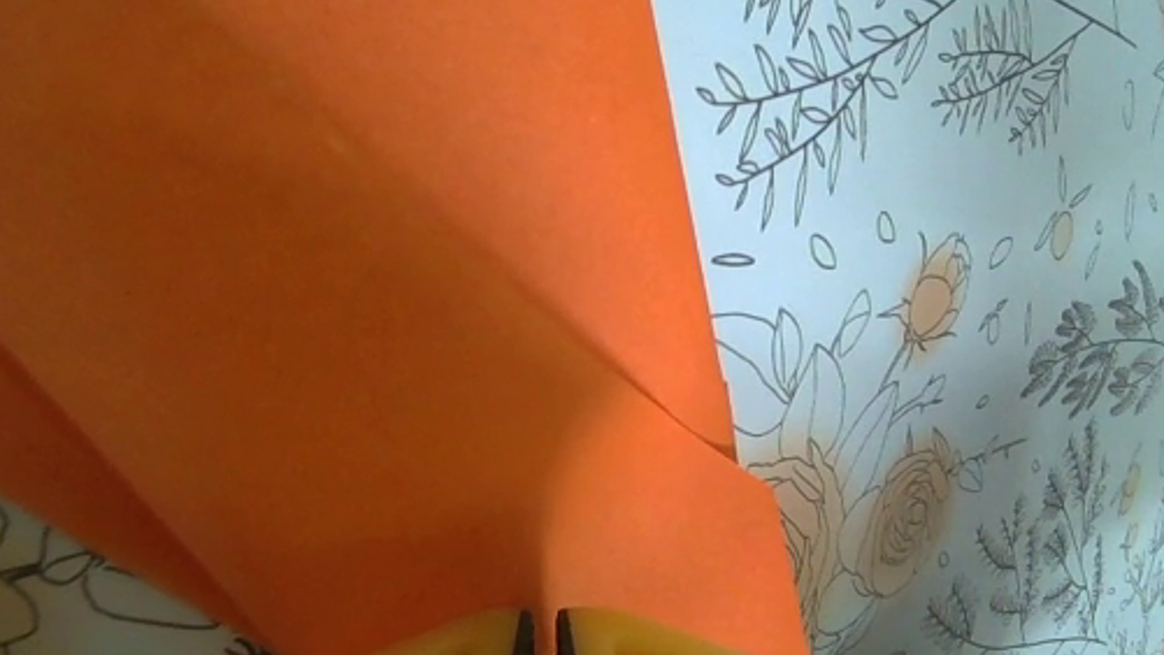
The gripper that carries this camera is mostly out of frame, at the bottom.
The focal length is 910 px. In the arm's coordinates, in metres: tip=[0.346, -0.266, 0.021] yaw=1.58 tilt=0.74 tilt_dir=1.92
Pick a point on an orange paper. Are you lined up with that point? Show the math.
Orange paper: at (470, 29)
Where the gripper would land if lowered straight down: (514, 626)
Gap right in the image ≈ -0.006 m
Gap up in the image ≈ 0.061 m
Image right, in the arm's axes = (cos(yaw), sin(yaw)) = (cos(1.58), sin(1.58)) = (-0.009, 1.000)
Image up, in the arm's axes = (-sin(yaw), cos(yaw)) = (-1.000, -0.009)
Move = gap right × image right + gap up × image up = -0.006 × (-0.009, 1.000) + 0.061 × (-1.000, -0.009) = (-0.061, -0.007) m
Target = tip + move = (0.346, -0.266) + (-0.061, -0.007) = (0.285, -0.273) m
Length of the move = √((-0.061)² + (-0.007)²) = 0.061 m
Lined up (within 0.02 m)? 0.061 ≥ 0.02, so no
